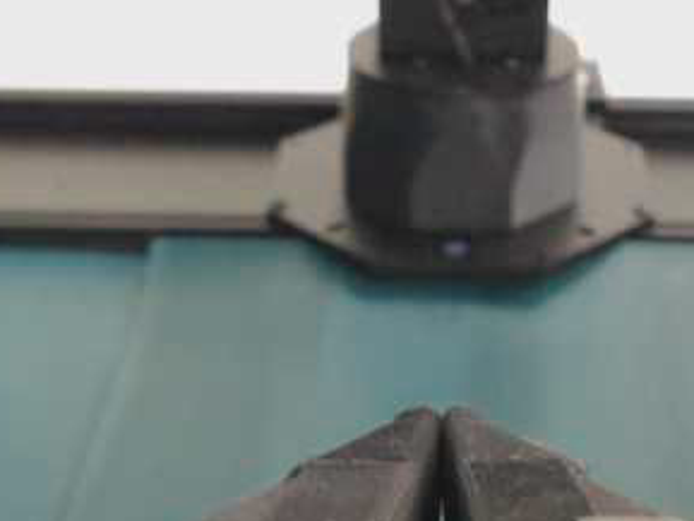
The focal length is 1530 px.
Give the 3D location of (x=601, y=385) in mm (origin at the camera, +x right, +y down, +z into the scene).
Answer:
(112, 55, 669)

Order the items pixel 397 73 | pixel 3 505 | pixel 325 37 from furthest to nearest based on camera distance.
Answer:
1. pixel 325 37
2. pixel 397 73
3. pixel 3 505

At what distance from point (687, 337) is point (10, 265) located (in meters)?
0.34

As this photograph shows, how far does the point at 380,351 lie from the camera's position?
0.70 meters

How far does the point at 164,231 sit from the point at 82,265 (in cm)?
4.7

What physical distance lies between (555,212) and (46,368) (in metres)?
0.26

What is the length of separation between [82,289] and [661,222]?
29.6cm

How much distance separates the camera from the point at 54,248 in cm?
80.3

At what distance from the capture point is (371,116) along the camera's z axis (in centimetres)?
75.5

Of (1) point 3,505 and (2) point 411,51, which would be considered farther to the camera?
(2) point 411,51

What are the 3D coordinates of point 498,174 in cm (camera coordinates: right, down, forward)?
(7.3, -4.2, 74.4)

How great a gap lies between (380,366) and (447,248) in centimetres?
9.0

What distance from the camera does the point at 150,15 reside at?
1.39 metres

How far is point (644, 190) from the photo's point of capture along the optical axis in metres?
0.80

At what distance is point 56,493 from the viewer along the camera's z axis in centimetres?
62.2

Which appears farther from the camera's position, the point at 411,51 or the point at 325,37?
the point at 325,37

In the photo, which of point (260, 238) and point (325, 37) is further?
point (325, 37)

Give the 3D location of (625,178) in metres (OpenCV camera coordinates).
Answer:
(0.148, -0.044, 0.808)

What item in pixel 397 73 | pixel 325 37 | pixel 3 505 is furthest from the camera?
pixel 325 37

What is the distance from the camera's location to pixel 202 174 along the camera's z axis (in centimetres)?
87.0

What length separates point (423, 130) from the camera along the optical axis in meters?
0.74

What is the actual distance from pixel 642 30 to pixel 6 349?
74.3 cm

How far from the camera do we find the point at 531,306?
0.73 meters
